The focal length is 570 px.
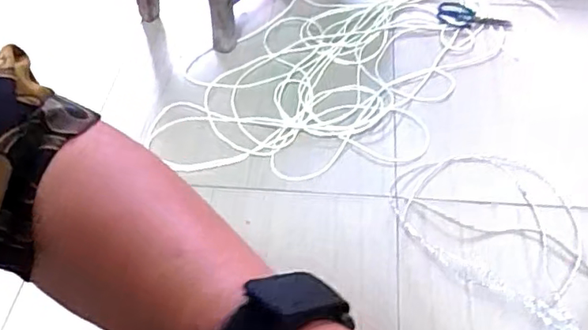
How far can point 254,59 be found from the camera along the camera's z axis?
1237 millimetres

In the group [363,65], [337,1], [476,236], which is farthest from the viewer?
[337,1]

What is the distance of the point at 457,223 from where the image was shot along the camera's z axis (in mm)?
969

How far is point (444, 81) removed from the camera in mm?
1183

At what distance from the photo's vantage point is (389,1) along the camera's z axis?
1361 mm

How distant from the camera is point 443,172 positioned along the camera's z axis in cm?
104.5

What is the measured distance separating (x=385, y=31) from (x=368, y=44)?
7.0 cm

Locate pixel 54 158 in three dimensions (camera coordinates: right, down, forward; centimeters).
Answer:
(-10.2, -0.3, 24.8)

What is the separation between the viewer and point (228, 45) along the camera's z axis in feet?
4.10

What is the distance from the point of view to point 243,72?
3.951 ft

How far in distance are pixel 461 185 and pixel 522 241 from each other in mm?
148

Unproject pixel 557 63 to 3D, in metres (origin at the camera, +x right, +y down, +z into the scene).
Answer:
(0.581, -0.223, 1.215)

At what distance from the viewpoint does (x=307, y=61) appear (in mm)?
1235

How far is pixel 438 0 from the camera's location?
135.6cm

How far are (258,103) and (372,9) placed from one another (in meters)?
0.41

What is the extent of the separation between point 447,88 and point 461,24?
0.23 metres

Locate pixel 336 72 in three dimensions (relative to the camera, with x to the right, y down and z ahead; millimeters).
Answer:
(92, -200, 1214)

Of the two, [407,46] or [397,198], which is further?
[407,46]

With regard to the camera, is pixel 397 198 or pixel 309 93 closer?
pixel 397 198

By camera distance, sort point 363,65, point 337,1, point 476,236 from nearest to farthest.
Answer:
point 476,236 < point 363,65 < point 337,1

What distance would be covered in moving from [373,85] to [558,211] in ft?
1.44

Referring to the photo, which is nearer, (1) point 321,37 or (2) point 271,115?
(2) point 271,115

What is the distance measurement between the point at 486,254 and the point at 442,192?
0.14 meters
